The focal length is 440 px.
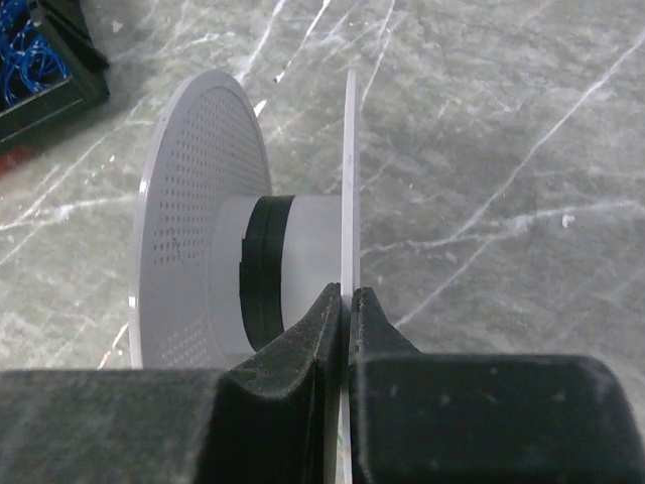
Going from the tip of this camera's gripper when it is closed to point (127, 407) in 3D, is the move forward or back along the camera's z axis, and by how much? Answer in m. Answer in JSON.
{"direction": "back", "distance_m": 0.115}

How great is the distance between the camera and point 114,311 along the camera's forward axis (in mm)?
375

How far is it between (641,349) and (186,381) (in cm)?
32.8

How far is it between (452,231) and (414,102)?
110mm

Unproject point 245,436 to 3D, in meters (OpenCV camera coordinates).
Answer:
(-0.007, 0.019, 0.044)

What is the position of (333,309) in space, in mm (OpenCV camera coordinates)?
(3, 18, 120)

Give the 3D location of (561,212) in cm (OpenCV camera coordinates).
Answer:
(17.3, -2.2, 29.8)

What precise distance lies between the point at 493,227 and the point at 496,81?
0.118 metres

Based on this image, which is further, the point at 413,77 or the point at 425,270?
the point at 413,77

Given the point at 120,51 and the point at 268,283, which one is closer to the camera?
the point at 268,283

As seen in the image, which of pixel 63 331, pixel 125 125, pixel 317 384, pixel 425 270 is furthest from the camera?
pixel 125 125

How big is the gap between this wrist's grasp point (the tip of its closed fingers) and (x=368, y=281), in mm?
178

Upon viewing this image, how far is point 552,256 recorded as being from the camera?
0.294 m

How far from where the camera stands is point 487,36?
1.113 ft

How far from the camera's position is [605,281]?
0.925 feet

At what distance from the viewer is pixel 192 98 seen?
0.185m

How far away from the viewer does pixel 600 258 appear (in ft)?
0.937

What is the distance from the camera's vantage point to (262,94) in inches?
15.00

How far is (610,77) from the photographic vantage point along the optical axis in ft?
1.008

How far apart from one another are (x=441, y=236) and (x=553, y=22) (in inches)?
7.68

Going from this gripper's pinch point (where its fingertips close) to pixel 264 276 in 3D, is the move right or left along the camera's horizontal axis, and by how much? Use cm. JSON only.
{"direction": "left", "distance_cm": 3.5}

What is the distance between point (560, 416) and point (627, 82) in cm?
37.1

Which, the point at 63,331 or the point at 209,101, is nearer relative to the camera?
the point at 209,101

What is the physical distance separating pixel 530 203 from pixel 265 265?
8.33 inches

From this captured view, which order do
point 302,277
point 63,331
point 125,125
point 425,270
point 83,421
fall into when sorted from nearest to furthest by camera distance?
1. point 83,421
2. point 302,277
3. point 425,270
4. point 63,331
5. point 125,125

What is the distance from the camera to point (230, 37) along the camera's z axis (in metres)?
0.401

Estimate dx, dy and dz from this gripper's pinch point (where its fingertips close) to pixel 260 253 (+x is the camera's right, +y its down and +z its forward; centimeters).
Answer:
(-3.7, -1.3, 4.8)
